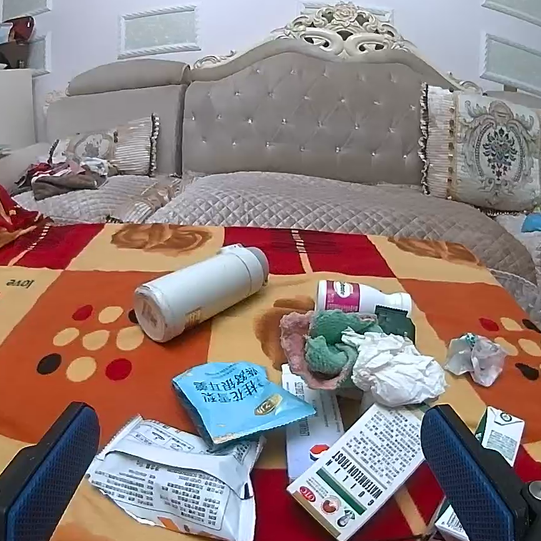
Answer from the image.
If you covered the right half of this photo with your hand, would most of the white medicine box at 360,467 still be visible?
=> no
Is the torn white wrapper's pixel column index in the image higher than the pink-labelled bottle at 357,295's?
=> no
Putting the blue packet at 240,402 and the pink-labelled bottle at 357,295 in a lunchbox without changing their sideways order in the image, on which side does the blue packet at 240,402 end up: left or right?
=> left
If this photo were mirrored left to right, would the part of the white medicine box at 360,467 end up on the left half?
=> yes
